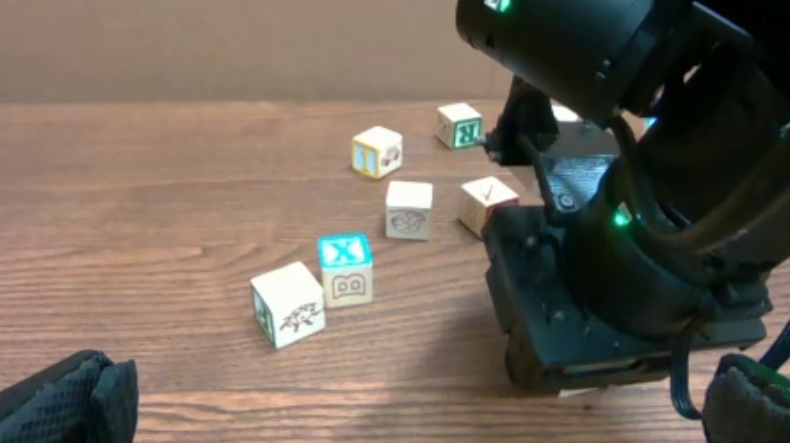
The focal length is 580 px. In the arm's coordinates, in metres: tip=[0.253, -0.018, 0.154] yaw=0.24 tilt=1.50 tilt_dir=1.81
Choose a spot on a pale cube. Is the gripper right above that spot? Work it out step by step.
Pale cube: pixel (408, 194)
Going straight down, the gripper lands: below the image
Offset right in the image ≈ 0.011 m
Offset up in the image ≈ 0.277 m
Image right, in the arm's axes = (cos(yaw), sin(yaw)) = (cos(0.24), sin(0.24)) = (0.971, 0.238)
Image up, in the arm's axes = (-sin(yaw), cos(yaw)) = (-0.238, 0.971)
Move = offset right × image right + offset up × image up = 0.011 × (0.971, 0.238) + 0.277 × (-0.238, 0.971) = (-0.055, 0.272) m
Goal = tip + move = (0.253, -0.018) + (-0.055, 0.272) = (0.198, 0.254) m
Length of the move = √((-0.055)² + 0.272²) = 0.278 m
Lined up (within 0.02 m)? 0.278 ≥ 0.02, so no
